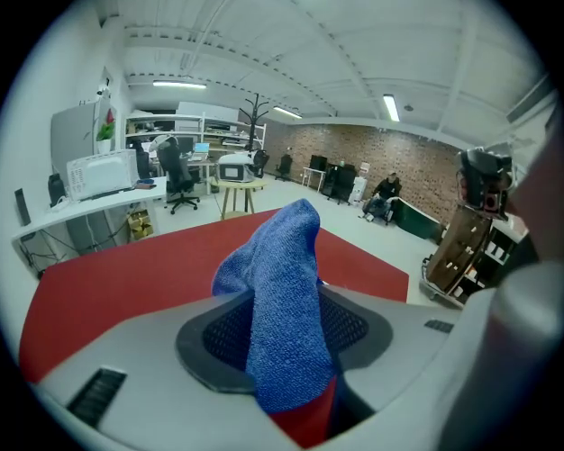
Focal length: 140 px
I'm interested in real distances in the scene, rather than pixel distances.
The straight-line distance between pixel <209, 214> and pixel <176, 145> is 3.9 feet.
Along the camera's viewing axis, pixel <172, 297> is 0.7 feet out.
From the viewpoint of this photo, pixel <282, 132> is 18.1 feet away.
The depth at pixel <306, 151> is 16.3 feet.
